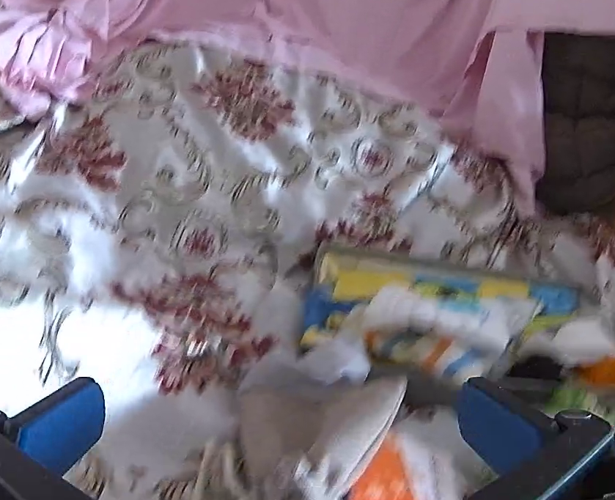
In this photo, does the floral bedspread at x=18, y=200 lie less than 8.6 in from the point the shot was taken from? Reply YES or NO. NO
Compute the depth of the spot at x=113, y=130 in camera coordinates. About 25.7 in
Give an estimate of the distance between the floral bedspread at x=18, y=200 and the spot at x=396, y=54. About 35.7 in
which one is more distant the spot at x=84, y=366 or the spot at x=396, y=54 The spot at x=396, y=54
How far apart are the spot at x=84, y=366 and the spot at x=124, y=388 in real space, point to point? About 1.3 in
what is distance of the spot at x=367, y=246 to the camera About 27.1 in
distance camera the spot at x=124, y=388 About 13.3 in
